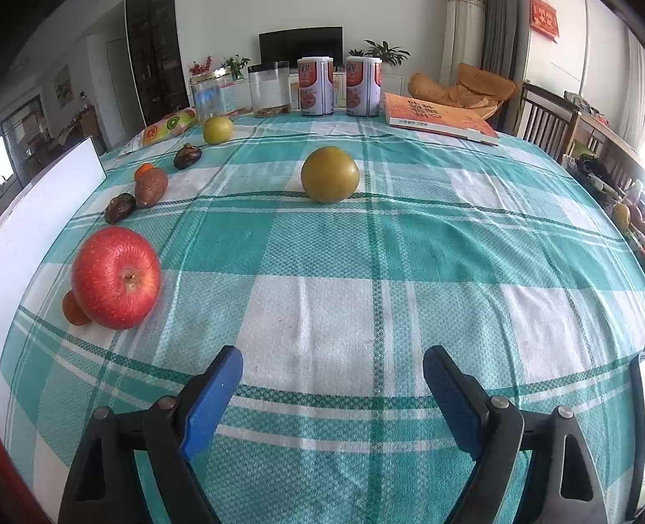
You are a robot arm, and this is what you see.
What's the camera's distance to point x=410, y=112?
37.1 centimetres
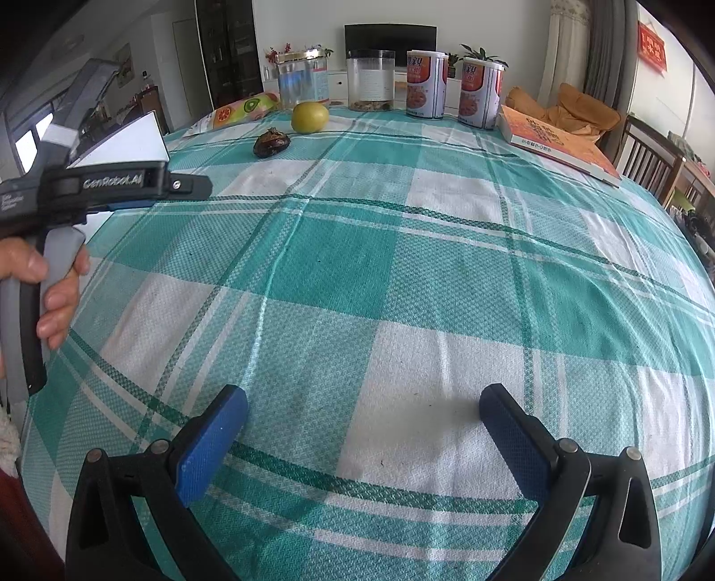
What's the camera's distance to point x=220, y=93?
221.3 centimetres
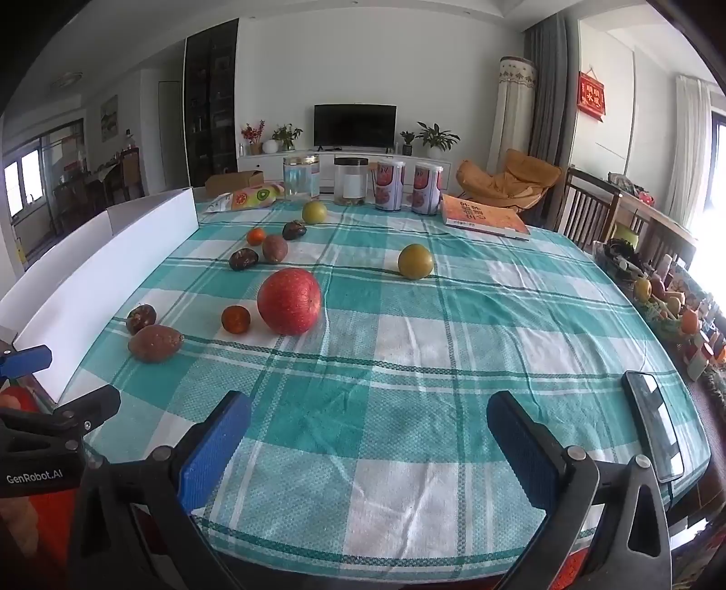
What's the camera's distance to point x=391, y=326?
30.3 centimetres
